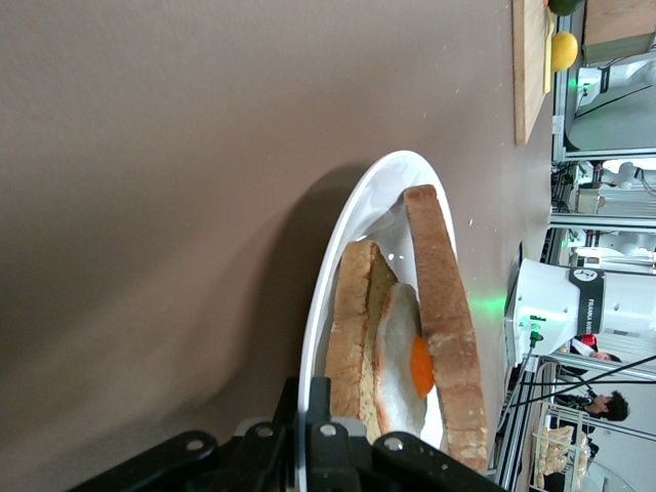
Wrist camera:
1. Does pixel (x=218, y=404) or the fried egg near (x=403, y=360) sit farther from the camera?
fried egg near (x=403, y=360)
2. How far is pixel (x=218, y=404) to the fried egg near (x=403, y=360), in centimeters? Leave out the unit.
8.8
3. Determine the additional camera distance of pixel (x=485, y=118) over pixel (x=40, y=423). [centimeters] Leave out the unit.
39.1
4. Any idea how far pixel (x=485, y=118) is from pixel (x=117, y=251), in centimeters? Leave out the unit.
48.5
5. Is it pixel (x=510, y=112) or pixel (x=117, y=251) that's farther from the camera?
pixel (x=510, y=112)
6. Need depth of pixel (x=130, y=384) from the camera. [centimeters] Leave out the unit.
12.3
